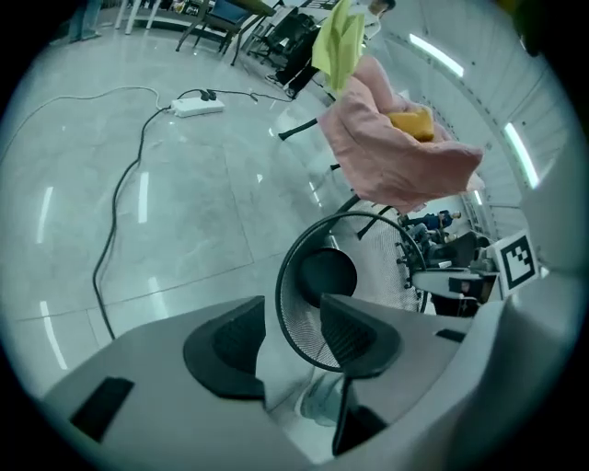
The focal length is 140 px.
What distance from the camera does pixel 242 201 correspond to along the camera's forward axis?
1.299 feet

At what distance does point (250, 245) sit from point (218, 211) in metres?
0.124

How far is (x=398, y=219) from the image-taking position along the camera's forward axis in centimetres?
307.6

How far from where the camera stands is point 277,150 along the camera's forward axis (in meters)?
0.612

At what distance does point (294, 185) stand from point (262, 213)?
24.2cm

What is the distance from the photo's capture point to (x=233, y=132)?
46.8 cm

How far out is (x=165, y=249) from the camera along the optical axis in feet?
0.741

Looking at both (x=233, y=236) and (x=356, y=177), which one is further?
(x=356, y=177)

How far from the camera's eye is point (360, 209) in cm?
108.3

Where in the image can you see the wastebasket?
(359,267)

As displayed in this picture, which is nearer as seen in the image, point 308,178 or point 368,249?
point 308,178

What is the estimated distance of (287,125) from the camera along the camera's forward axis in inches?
32.08

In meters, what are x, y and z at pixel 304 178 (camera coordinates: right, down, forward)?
(0.057, -0.263, 0.672)

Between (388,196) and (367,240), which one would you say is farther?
(367,240)

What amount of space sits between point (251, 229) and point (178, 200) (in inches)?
8.07

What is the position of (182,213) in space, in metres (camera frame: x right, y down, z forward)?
(-0.256, -0.040, 0.273)

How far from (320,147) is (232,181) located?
0.940m

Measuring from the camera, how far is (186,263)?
247 mm
